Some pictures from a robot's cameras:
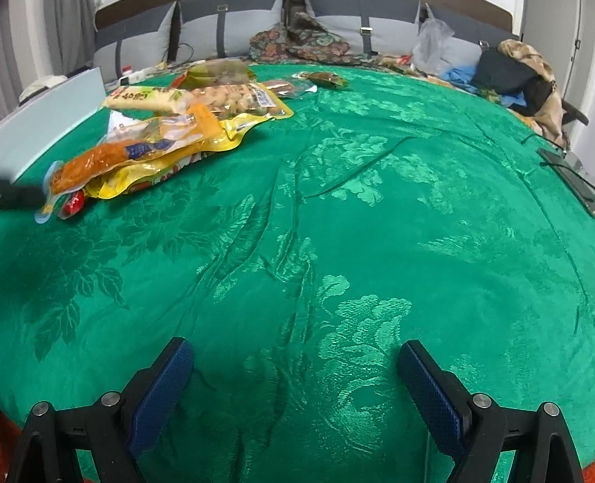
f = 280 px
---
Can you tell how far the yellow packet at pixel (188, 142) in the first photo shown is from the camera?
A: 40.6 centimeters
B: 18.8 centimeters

B

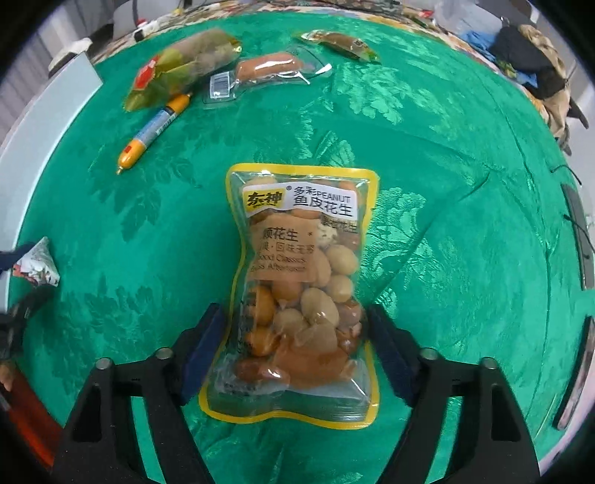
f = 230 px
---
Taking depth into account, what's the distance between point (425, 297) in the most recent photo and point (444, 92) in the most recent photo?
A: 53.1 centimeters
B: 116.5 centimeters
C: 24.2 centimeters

C

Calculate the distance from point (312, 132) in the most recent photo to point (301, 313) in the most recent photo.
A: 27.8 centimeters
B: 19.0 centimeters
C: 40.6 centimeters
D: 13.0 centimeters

D

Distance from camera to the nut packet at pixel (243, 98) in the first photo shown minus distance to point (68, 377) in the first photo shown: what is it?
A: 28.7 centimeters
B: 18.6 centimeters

B

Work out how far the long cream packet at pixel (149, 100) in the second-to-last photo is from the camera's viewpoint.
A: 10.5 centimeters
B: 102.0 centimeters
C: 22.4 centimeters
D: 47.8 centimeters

C

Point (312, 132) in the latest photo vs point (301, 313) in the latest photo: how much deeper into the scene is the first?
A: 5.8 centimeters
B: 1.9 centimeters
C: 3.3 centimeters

A

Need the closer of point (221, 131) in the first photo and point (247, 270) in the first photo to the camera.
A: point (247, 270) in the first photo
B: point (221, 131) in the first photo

A

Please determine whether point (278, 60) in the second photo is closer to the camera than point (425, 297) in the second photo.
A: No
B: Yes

A

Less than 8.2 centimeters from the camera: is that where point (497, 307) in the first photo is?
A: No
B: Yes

A

